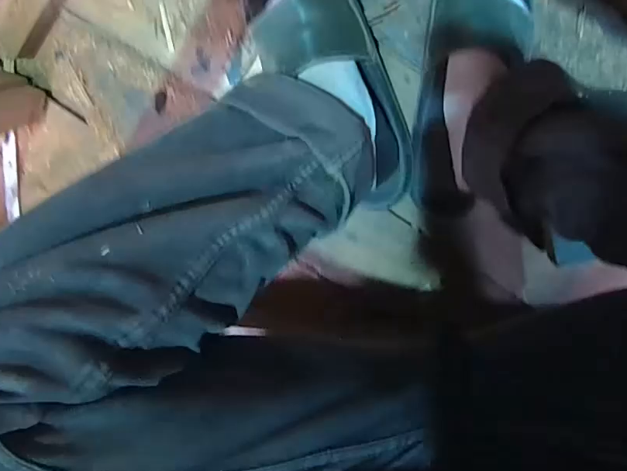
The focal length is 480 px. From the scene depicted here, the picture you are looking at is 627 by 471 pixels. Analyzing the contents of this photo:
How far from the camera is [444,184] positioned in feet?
1.601

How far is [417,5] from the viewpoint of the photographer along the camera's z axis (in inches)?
17.22

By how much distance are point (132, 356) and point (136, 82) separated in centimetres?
37.2

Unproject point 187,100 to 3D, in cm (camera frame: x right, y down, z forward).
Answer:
(-13.8, -14.8, 49.7)

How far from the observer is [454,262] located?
51.1 centimetres

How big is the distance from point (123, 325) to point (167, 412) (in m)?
0.056

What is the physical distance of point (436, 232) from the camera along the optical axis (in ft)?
1.661

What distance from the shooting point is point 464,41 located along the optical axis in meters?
0.380

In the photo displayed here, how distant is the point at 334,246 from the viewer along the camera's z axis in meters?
0.532

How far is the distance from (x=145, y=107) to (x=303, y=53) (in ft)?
0.717

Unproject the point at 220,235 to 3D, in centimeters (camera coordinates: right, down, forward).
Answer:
(-5.7, 0.0, 28.9)

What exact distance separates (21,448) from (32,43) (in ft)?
1.633

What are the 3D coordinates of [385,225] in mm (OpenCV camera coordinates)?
(79, -11, 521)

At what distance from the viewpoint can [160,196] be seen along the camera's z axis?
283 millimetres

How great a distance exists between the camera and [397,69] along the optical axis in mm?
466

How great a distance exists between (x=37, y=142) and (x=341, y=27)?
412 mm

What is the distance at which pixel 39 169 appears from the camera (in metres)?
0.545
